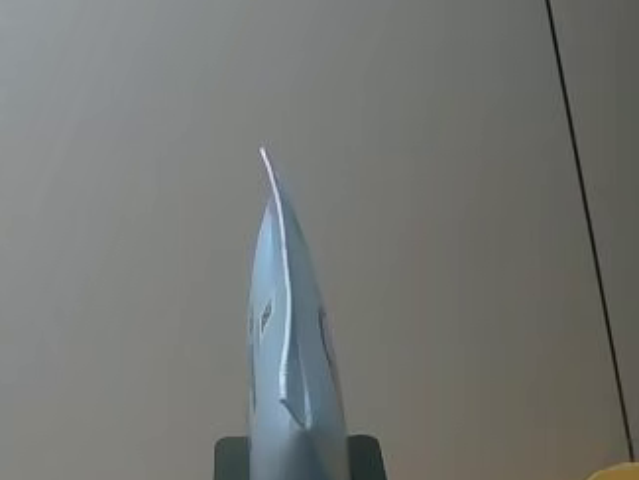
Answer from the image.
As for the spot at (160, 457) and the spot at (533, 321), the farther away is the spot at (533, 321).
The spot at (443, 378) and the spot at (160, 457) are 18.8 cm apart.
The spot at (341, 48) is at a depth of 40.5 cm.
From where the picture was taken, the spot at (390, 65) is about 42.7 cm away.
